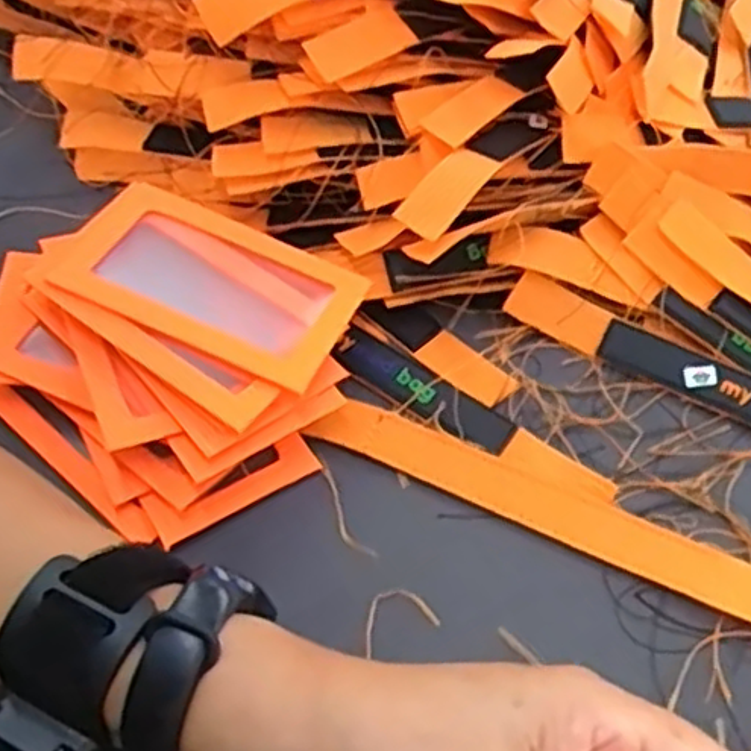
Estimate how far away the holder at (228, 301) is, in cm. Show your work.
Edges: (83, 225), (338, 340)
Actual size ≈ 10.7 cm
Size in the image = √((338 − 83)² + (340 − 225)²) = 280 px
Focal length ≈ 890 px
Distance = focal length × actual size / size in the image = 890 × 10.7 / 280 = 34.0 cm
